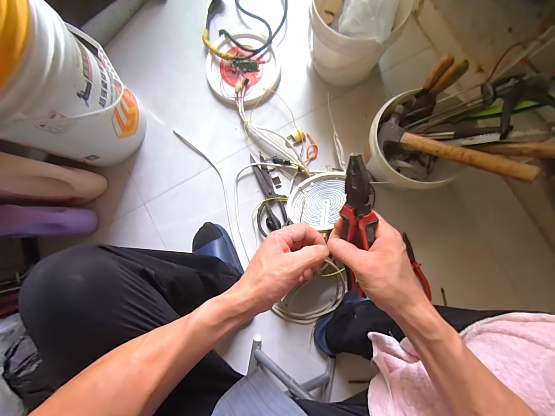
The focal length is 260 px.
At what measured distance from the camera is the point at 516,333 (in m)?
0.31

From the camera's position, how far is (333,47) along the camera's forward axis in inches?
23.74

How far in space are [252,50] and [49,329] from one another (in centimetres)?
79.2

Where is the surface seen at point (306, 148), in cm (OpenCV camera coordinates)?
(8.4, -17.5, 75.1)

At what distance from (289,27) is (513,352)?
3.148 ft

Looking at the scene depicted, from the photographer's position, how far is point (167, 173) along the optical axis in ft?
2.56

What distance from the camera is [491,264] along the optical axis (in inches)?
27.85

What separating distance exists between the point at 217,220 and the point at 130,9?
717mm

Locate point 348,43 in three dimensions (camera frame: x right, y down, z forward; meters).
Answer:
(0.160, -0.370, 0.577)

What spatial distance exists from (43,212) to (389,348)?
0.81 metres

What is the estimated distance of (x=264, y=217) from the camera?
2.423 feet

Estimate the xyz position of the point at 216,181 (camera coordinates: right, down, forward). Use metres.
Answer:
(-0.183, -0.080, 0.767)

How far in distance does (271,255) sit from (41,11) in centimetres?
59.1

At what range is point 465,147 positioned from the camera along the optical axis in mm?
536

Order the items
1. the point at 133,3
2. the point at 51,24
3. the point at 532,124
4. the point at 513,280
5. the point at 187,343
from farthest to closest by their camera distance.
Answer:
the point at 133,3
the point at 513,280
the point at 532,124
the point at 51,24
the point at 187,343

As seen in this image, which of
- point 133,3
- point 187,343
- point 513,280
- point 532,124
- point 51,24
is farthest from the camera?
point 133,3

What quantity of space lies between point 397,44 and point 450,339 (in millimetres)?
802

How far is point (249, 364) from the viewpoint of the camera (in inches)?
27.67

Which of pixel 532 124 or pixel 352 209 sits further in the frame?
pixel 532 124

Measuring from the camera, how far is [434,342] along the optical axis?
0.27m

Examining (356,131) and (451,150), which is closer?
(451,150)

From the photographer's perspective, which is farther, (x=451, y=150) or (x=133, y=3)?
(x=133, y=3)

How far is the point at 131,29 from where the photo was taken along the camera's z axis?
32.35 inches
